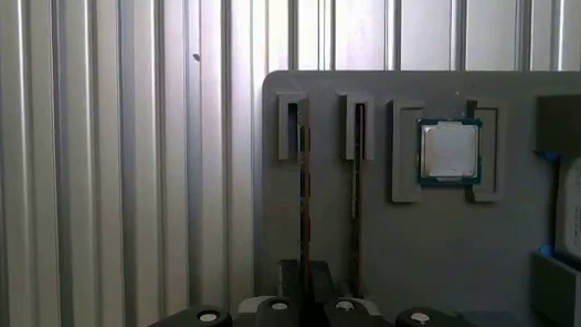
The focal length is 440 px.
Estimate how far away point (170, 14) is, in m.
0.257
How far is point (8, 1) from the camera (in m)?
0.255
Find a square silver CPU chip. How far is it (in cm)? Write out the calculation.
Location: (449, 161)
Endpoints: (450, 120), (450, 183)
Apparent span = 183 - 120 = 63 px
Physical span ≈ 3.5 cm
Depth = focal length * physical span / apparent span = 440 * 3.5 / 63 = 24.4 cm
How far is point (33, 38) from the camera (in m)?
0.256
